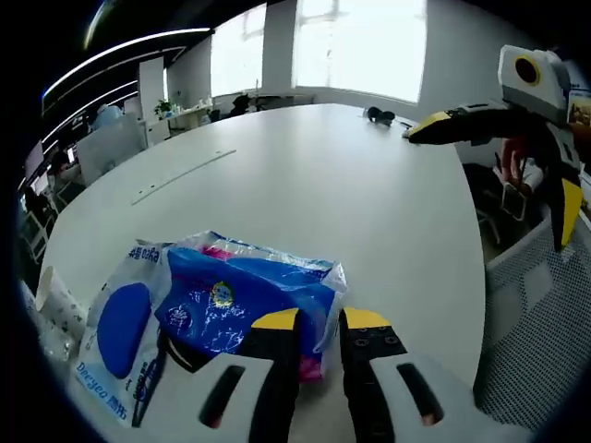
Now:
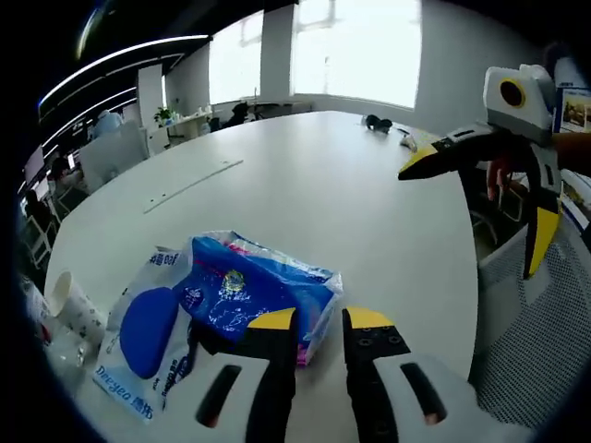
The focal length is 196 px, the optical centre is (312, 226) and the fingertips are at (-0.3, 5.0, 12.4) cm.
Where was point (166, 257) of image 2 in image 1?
[144, 250]
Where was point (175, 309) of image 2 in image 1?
[148, 307]
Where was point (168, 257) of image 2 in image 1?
[145, 251]
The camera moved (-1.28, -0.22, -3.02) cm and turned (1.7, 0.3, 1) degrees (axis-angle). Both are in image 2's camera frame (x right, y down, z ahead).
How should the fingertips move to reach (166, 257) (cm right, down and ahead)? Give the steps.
In image 1: (144, 250)
Lens distortion: too large to triangulate
Depth by eye ≈ 19.3 cm
Right of the camera ≈ -18.4 cm
Down from the camera ≈ 3.8 cm
Offset = (right, down, depth) − fingertips = (-18.4, 3.8, 19.3) − (-0.3, 5.0, 12.4) = (-18.1, -1.2, 6.9) cm
Between the fingers? no
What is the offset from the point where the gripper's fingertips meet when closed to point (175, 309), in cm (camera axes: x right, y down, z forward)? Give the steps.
In image 1: (148, 307)
Lens distortion: too large to triangulate
Depth by eye ≈ 15.2 cm
Right of the camera ≈ -14.2 cm
Down from the camera ≈ 8.6 cm
Offset = (right, down, depth) − fingertips = (-14.2, 8.6, 15.2) − (-0.3, 5.0, 12.4) = (-13.9, 3.6, 2.8) cm
Between the fingers? no
